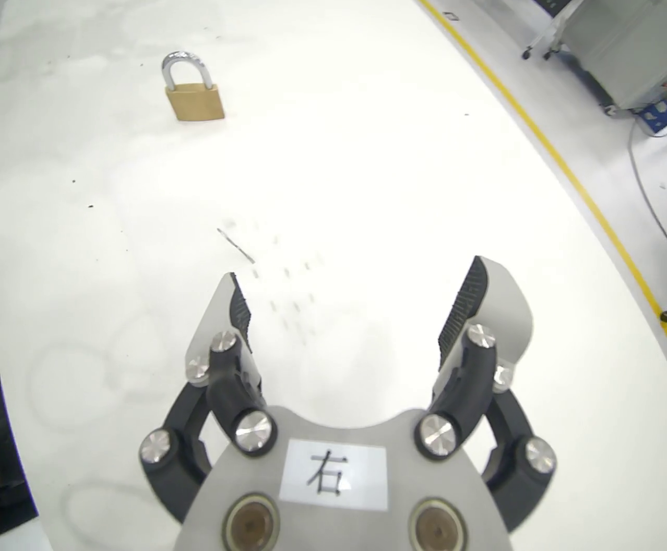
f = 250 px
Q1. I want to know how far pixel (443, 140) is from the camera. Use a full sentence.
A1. The z-distance from the camera to pixel (443, 140) is 28.1 centimeters.

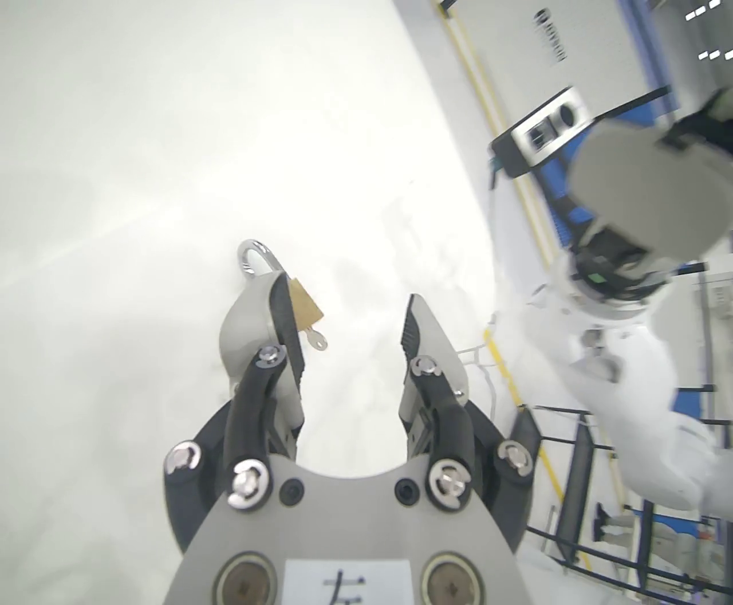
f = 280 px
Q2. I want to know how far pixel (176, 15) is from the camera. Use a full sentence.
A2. The z-distance from the camera to pixel (176, 15) is 18.8 centimeters.

